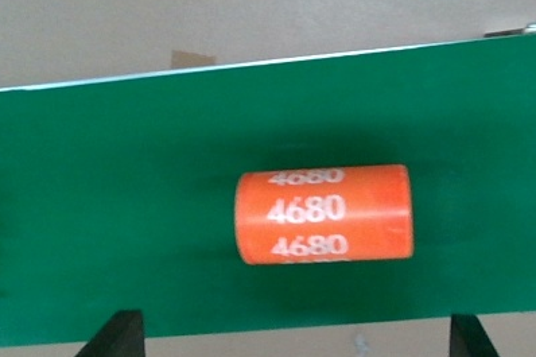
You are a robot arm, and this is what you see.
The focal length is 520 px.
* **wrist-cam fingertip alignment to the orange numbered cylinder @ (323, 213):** right 0.7 centimeters, then up 3.0 centimeters
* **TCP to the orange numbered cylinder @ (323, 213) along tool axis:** 2.6 centimeters
